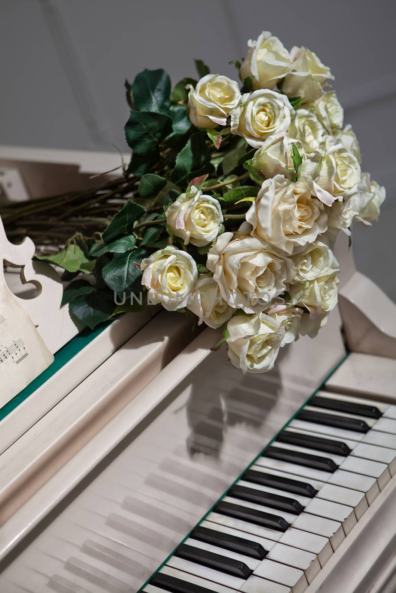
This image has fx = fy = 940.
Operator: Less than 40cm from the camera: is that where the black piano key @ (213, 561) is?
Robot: no
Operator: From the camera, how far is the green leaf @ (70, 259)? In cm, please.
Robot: 97.6
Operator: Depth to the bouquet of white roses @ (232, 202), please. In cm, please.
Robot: 93.5
